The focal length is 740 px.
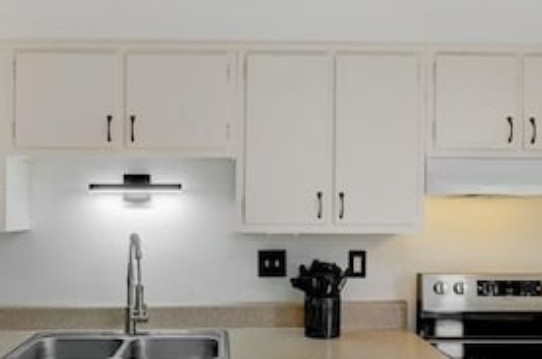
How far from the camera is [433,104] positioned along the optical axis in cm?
291

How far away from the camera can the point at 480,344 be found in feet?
9.84

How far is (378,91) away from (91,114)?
43.6 inches

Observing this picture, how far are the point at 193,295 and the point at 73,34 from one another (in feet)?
3.87

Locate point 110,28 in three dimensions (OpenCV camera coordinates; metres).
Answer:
(-0.62, -0.58, 2.87)

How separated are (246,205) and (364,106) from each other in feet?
1.95

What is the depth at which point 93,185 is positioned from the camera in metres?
3.08

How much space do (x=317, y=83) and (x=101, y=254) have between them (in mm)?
1161

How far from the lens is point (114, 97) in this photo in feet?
9.29

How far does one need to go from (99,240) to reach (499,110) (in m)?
1.72

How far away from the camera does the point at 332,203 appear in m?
2.88

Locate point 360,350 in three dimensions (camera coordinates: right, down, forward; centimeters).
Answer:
(34, 65, 277)

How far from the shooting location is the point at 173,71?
2850 mm

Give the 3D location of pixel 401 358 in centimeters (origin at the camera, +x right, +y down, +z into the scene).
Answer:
(47, 64, 262)

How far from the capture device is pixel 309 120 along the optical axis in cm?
288

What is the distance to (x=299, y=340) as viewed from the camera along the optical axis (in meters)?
2.94

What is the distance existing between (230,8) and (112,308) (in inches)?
52.5

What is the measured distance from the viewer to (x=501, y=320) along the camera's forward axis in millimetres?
3099
